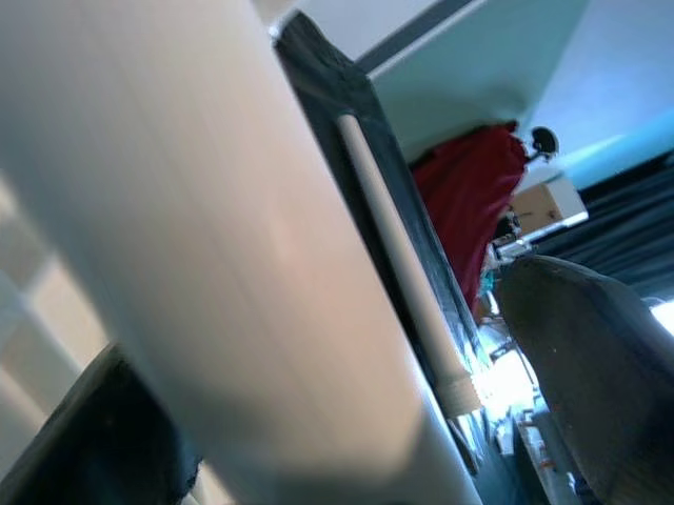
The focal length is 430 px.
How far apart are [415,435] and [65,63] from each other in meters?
0.065

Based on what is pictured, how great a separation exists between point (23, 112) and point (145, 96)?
0.53 inches

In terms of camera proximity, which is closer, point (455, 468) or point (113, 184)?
point (113, 184)

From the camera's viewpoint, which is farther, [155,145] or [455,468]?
[455,468]

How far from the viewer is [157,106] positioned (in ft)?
0.161

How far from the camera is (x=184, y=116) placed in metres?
0.050

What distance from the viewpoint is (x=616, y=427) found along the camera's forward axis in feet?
0.208

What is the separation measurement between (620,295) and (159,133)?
71 mm

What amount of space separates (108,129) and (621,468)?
8.5 centimetres

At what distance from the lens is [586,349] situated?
69 mm

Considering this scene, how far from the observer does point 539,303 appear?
0.085 m

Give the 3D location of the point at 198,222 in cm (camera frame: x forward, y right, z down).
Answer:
(5.1, -1.7, -0.4)

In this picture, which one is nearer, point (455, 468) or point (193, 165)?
point (193, 165)

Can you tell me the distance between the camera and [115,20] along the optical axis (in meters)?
0.047

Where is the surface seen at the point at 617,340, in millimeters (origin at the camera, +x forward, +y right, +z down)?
(62, 40, 13)

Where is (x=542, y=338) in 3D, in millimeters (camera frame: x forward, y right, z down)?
(84, 40, 17)

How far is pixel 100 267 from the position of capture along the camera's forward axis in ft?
0.183

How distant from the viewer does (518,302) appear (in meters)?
0.094

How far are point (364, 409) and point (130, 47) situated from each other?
54 mm

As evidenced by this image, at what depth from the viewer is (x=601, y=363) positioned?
0.213 ft

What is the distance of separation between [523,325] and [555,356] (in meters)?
0.013
